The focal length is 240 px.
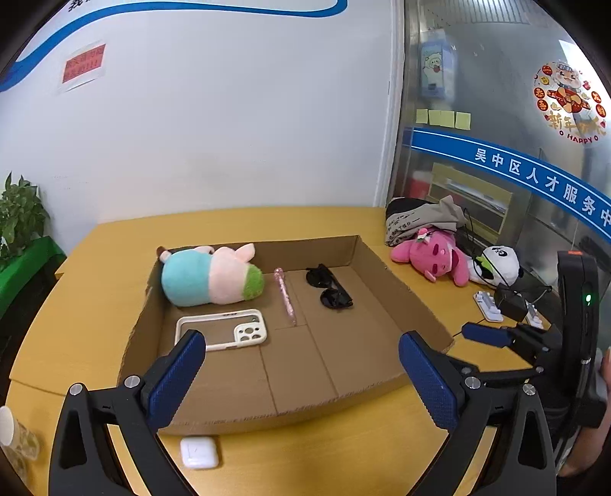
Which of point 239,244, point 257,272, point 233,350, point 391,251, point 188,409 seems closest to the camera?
point 188,409

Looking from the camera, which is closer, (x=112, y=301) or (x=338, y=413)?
(x=338, y=413)

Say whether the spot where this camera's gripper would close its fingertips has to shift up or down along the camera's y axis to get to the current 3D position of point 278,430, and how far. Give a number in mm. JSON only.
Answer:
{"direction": "down", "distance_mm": 172}

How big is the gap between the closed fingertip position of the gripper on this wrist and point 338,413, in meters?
0.213

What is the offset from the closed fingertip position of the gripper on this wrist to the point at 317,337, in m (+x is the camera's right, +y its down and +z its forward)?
(0.025, 0.088, 0.240)

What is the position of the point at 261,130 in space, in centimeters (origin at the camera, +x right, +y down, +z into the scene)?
(-15.4, -49.8, 77.8)

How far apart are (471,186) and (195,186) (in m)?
1.066

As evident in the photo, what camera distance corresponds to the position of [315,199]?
1.002 m

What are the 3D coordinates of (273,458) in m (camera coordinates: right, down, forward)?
(-0.034, 0.226, 0.199)

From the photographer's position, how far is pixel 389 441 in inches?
8.62

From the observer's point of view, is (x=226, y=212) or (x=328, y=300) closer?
(x=328, y=300)

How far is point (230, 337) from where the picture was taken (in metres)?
0.347

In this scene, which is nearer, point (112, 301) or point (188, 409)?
point (188, 409)

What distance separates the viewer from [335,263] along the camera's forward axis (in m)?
0.557

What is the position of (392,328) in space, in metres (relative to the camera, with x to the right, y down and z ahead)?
(0.165, 0.122, 0.397)

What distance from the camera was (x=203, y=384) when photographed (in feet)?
0.883

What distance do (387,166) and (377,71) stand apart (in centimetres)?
47.4

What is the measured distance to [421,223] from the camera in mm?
639

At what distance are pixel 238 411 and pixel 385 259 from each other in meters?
0.538

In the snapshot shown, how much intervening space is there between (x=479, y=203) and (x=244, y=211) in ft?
2.977

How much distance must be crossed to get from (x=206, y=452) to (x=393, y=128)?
48.44 inches

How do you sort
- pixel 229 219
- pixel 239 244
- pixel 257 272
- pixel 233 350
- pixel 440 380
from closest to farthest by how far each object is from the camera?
pixel 440 380 → pixel 233 350 → pixel 257 272 → pixel 239 244 → pixel 229 219

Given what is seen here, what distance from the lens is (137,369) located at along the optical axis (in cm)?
21.9

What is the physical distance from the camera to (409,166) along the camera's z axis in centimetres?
100.5

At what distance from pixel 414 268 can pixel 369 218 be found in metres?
0.384

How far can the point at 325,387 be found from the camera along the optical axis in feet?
0.953

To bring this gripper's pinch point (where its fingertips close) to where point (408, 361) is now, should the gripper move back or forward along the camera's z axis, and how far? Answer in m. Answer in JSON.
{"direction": "back", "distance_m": 0.033}
